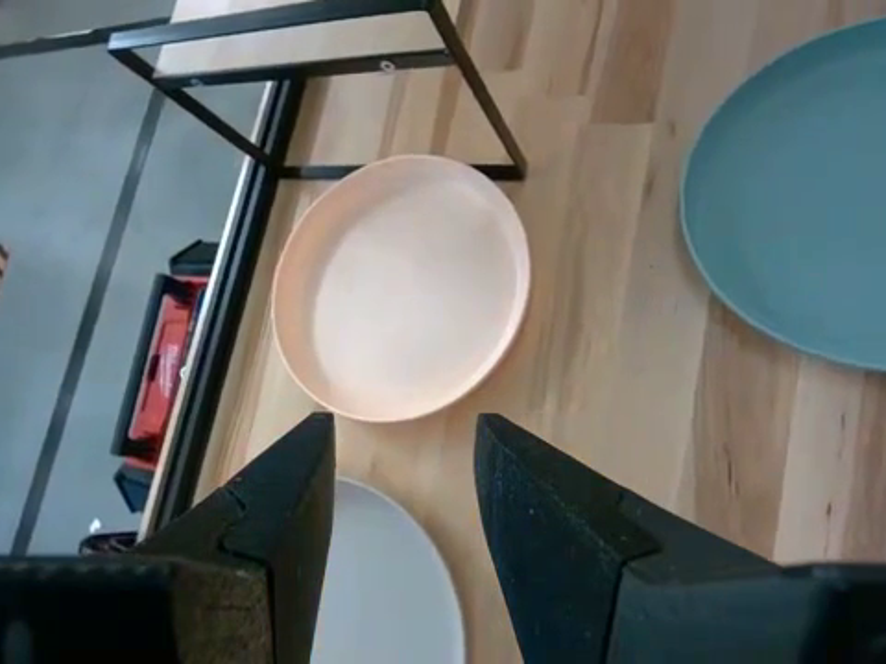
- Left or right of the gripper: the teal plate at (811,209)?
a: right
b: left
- a: right
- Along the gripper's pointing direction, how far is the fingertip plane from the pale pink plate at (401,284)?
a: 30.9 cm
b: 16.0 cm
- a: 30.9 cm
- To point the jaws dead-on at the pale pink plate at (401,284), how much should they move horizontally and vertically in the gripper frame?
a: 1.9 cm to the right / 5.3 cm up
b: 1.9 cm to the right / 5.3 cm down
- b: 1.9 cm to the right / 5.3 cm down
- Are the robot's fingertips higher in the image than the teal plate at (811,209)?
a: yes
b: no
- b: no
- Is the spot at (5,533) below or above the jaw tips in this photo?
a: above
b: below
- b: below
